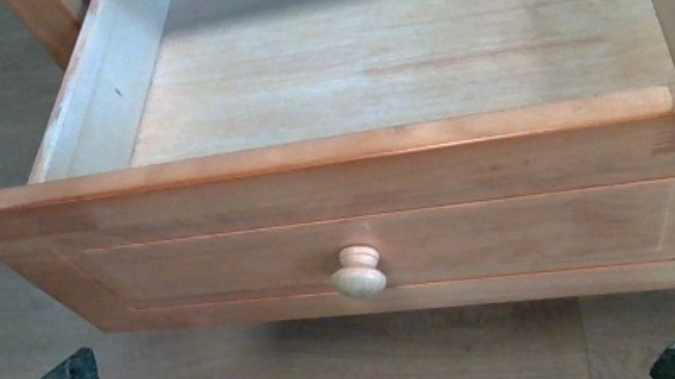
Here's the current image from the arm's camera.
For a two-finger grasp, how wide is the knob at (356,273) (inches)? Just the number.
0.8
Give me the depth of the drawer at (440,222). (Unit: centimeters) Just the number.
29.0
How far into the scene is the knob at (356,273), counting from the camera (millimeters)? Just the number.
304
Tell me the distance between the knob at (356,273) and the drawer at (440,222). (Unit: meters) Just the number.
0.044
